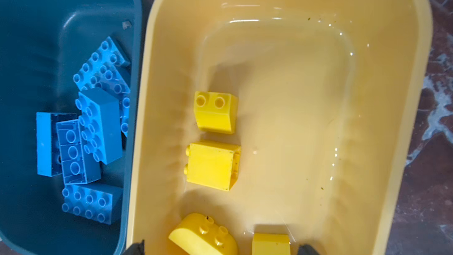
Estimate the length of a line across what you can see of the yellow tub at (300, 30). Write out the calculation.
Physical size: about 16.3 cm
Edges: (138, 120), (408, 144)
Size in pixels = sqrt((408 - 138)^2 + (144 - 120)^2) = 271 px
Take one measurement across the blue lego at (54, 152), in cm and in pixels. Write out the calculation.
Physical size: about 6.3 cm
Edges: (54, 175), (56, 113)
Size in pixels = sqrt((56 - 54)^2 + (175 - 113)^2) = 62 px
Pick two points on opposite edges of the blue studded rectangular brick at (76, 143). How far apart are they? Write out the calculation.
Physical size: about 6.5 cm
Edges: (73, 119), (83, 183)
Size in pixels = sqrt((83 - 73)^2 + (183 - 119)^2) = 65 px
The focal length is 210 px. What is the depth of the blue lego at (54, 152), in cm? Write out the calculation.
Depth = focal length * physical size / size in pixels = 210 * 6.3 / 62 = 21.3 cm
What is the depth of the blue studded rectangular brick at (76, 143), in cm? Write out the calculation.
Depth = focal length * physical size / size in pixels = 210 * 6.5 / 65 = 21.0 cm
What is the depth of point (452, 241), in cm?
16.0
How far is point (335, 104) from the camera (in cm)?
17.2
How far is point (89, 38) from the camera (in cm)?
23.1
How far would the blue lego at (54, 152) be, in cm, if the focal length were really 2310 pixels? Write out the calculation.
Depth = focal length * physical size / size in pixels = 2310 * 6.3 / 62 = 234.7 cm
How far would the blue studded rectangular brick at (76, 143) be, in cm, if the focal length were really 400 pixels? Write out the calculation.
Depth = focal length * physical size / size in pixels = 400 * 6.5 / 65 = 40.0 cm
